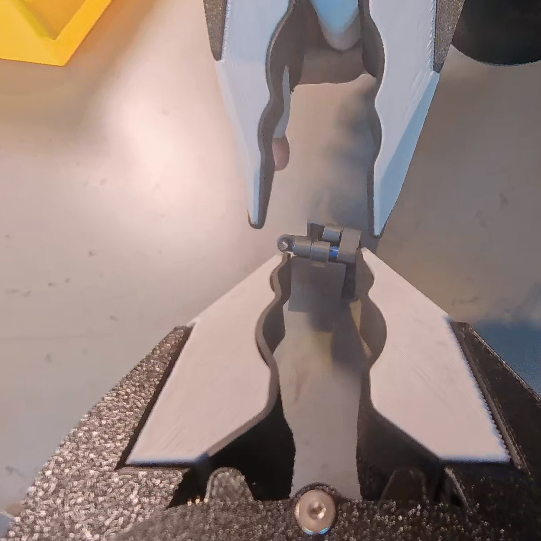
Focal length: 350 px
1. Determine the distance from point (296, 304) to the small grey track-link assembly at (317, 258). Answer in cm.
4.9cm
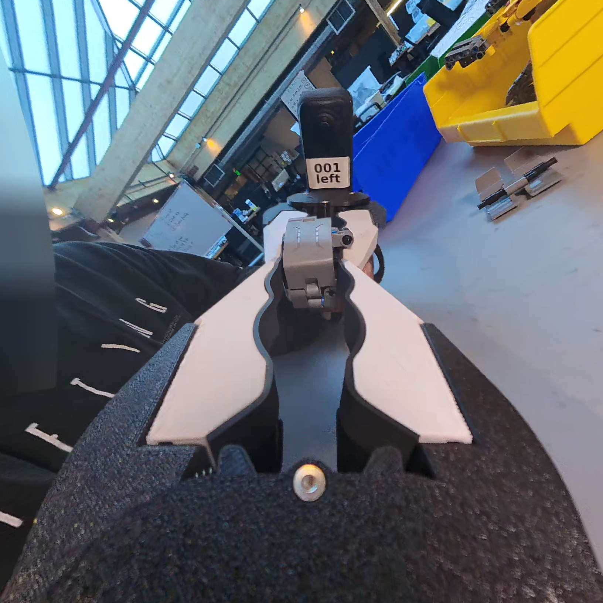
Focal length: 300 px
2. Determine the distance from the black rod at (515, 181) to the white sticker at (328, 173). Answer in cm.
15.9cm
